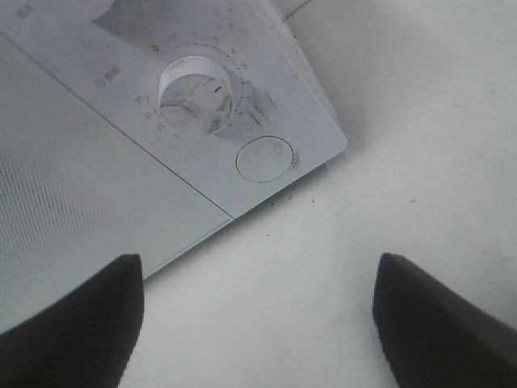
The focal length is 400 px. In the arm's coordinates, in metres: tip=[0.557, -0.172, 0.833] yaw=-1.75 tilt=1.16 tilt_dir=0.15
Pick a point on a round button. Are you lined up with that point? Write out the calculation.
Round button: pixel (264, 158)
Where the gripper would land if lowered vertically: (387, 362)
Gap right in the image ≈ -0.036 m
Gap up in the image ≈ 0.114 m
Image right, in the arm's axes = (cos(yaw), sin(yaw)) = (cos(-1.75), sin(-1.75)) = (-0.178, -0.984)
Image up, in the arm's axes = (-sin(yaw), cos(yaw)) = (0.984, -0.178)
Move = gap right · image right + gap up · image up = -0.036 · (-0.178, -0.984) + 0.114 · (0.984, -0.178) = (0.119, 0.015) m
Target = tip + move = (0.557, -0.172) + (0.119, 0.015) = (0.676, -0.157) m
Length of the move = √(0.119² + 0.015²) = 0.120 m
Lined up (within 0.02 m)? 0.120 ≥ 0.02, so no
